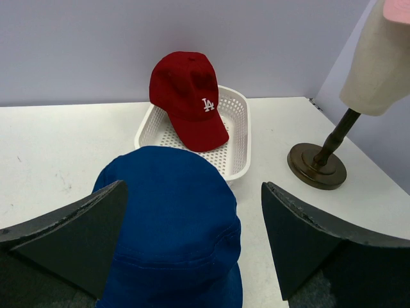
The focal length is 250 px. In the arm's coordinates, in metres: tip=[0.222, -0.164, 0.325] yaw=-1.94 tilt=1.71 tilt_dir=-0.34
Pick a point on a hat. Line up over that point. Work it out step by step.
Hat: pixel (169, 218)
Spot straight below the gripper: (177, 251)
Error right in the picture: about -0.010 m
Error up in the picture: about 0.028 m
Picture right, in the arm's axes = (cos(yaw), sin(yaw)) = (cos(-1.94), sin(-1.94)) = (-0.361, -0.933)
Picture up, in the arm's axes = (-sin(yaw), cos(yaw)) = (0.933, -0.361)
Move = error right * picture right + error up * picture up = -0.010 * (-0.361, -0.933) + 0.028 * (0.933, -0.361) = (0.030, -0.001) m
New position = tip + move = (0.222, -0.164) + (0.030, -0.001) = (0.252, -0.165) m
Length of the move = sqrt(0.030^2 + (-0.001)^2) = 0.030 m
Lined up before moving (within 0.02 m)? 0.030 >= 0.02, so no
